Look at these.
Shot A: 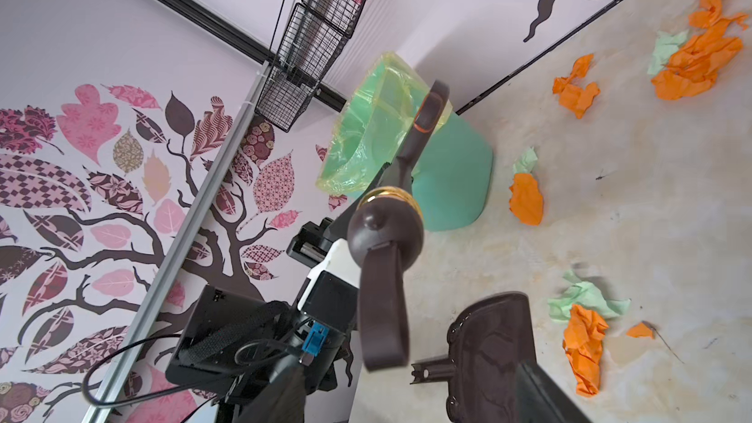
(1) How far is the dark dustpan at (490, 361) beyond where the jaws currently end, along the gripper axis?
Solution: 223 mm more.
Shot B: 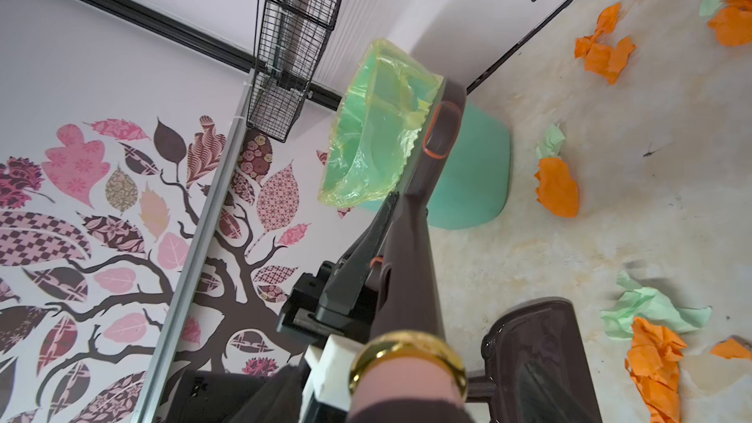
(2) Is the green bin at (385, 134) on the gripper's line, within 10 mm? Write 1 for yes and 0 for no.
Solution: 0
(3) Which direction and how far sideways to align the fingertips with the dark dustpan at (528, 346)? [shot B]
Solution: Something like 155 mm right.
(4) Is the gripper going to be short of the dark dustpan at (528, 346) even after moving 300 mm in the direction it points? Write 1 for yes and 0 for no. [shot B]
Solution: 0
